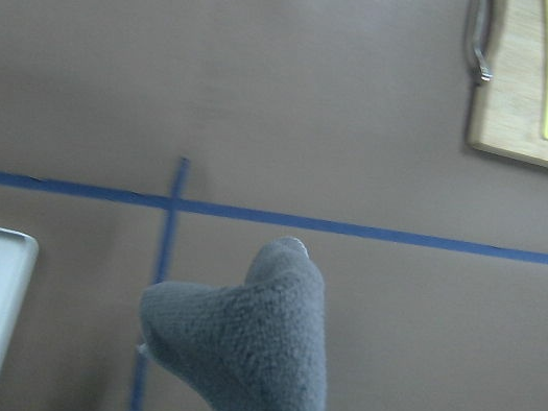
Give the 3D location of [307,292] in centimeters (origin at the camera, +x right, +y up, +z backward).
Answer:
(1.1, -3.0, -16.7)

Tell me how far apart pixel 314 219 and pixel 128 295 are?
16.1cm

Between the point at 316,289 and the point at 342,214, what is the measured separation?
25.1cm

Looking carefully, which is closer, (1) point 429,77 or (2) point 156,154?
(2) point 156,154

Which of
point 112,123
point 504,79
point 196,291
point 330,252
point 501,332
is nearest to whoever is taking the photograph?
point 196,291

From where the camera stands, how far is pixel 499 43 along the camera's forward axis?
17.31 inches

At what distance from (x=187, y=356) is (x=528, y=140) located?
395mm

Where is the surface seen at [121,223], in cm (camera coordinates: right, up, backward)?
(-11.5, -1.4, -36.4)

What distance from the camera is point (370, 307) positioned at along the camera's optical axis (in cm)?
42.8

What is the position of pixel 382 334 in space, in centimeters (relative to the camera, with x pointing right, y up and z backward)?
(9.6, -11.4, -43.3)

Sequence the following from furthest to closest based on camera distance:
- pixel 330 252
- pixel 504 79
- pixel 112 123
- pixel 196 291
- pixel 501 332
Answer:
pixel 501 332, pixel 504 79, pixel 330 252, pixel 112 123, pixel 196 291

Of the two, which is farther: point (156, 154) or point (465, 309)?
point (465, 309)

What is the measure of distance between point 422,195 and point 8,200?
0.336 meters

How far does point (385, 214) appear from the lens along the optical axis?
43.0cm

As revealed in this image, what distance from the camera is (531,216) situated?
1.566 feet

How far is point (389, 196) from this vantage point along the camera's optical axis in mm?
430

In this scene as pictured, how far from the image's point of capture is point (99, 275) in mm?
360

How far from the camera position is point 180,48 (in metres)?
0.374

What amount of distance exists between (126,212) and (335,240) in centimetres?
17.4

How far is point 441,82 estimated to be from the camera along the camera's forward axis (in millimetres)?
439

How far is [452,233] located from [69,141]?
1.105 ft

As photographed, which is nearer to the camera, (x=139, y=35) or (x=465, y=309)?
(x=139, y=35)

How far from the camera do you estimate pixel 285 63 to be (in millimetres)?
400
